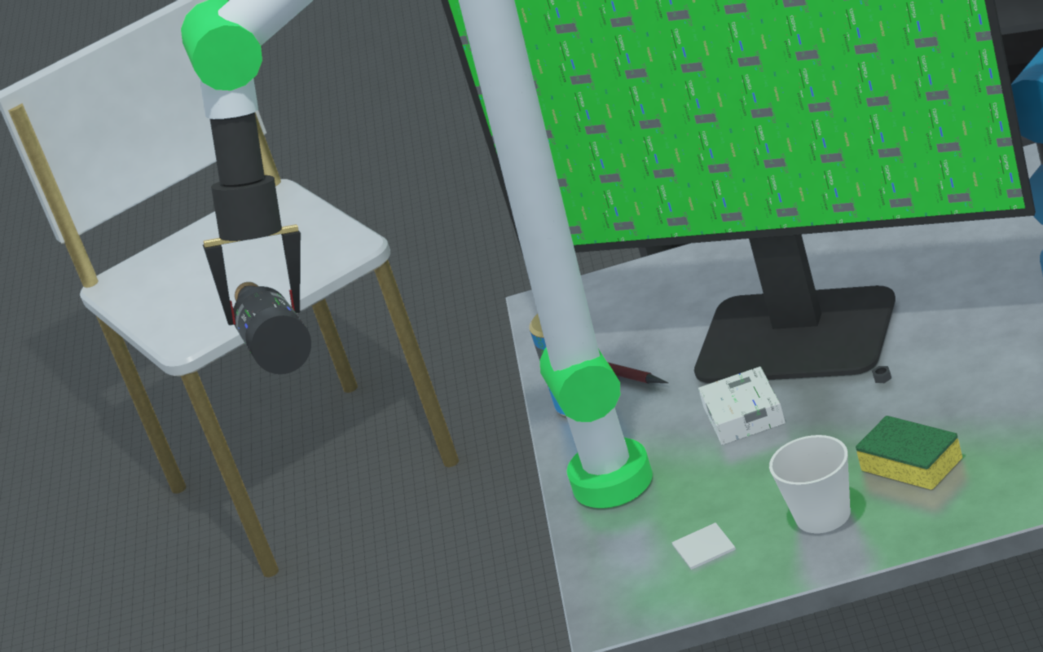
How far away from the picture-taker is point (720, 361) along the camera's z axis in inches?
116.52

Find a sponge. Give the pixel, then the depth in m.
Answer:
[908, 451], 2.677 m

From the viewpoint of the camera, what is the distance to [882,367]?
2860 millimetres

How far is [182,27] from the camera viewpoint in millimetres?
2557

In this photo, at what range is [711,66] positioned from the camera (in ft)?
9.146

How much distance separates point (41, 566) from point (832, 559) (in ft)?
7.551

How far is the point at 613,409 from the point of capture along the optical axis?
2.769 meters

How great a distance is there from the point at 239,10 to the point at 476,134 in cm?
303.5

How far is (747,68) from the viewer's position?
2.777 meters

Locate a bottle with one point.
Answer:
(270,328)

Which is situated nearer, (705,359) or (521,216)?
(521,216)

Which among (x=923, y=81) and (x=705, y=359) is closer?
(x=923, y=81)

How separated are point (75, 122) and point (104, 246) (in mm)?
1274

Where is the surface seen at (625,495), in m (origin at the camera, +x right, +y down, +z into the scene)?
(0.114, 0.187, 2.787)

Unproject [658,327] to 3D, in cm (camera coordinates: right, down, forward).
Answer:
(16.7, 0.1, 307.6)

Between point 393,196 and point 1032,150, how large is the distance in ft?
7.856

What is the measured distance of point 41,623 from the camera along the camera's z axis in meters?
4.430

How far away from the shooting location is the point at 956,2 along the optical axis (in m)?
2.659

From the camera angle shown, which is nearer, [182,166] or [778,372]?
[778,372]
